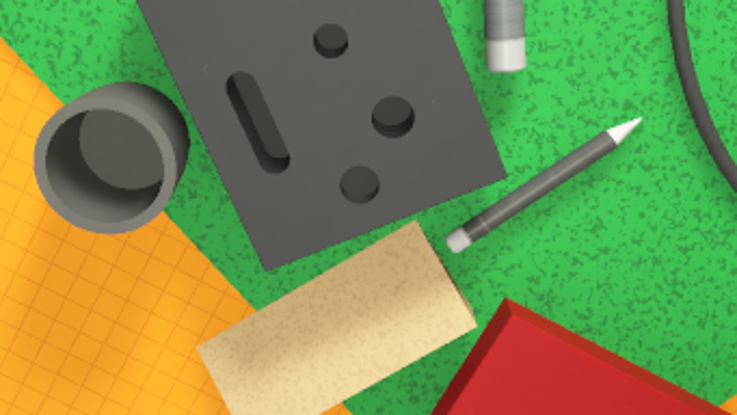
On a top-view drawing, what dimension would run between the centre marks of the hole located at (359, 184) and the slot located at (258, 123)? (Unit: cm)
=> 4.7 cm
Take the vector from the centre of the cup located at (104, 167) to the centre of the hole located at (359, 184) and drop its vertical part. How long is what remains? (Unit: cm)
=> 9.9 cm
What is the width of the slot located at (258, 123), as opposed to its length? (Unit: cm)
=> 1.2 cm
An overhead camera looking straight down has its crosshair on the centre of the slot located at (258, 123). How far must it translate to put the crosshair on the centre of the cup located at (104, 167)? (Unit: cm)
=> 6.1 cm
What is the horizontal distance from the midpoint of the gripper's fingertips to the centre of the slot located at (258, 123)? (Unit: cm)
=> 2.5 cm
